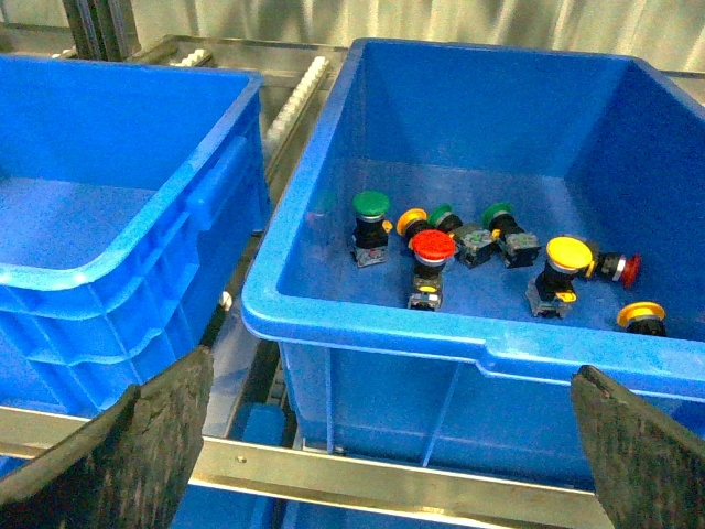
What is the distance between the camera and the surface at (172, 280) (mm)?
It's 311 mm away.

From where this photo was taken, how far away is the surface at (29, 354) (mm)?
About 274 mm.

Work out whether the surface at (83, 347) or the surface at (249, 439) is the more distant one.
The surface at (249, 439).

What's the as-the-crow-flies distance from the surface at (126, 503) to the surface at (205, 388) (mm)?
My estimate is 30 mm.

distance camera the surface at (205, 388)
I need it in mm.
About 96 mm.

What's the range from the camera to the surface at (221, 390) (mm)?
Maybe 367 mm.

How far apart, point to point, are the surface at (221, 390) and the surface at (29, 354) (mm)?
It's about 141 mm.

